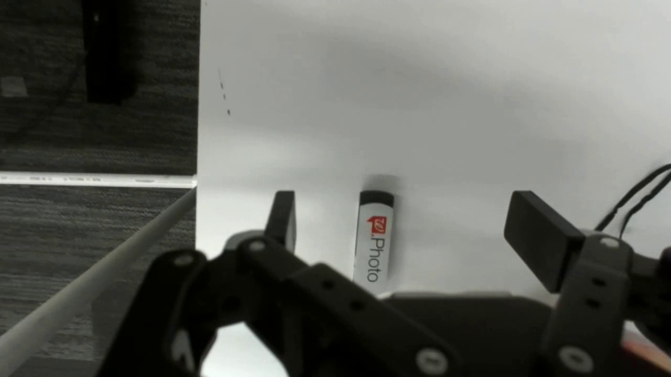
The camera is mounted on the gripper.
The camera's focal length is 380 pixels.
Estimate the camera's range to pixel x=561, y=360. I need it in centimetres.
6.7 cm.

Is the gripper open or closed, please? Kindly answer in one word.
Open

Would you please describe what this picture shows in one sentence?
A black gripper is positioned above a white surface holding a small white item with a black end and the word "Photo" on it, with a dark floor visible to the left and black wires to the right.

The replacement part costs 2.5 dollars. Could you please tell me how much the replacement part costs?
2.5 dollars

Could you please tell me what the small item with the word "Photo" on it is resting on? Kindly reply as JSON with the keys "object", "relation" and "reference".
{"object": "small item labelled Photo", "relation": "on", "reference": "white surface"}

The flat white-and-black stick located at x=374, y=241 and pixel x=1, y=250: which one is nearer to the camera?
The flat white-and-black stick located at x=374, y=241.

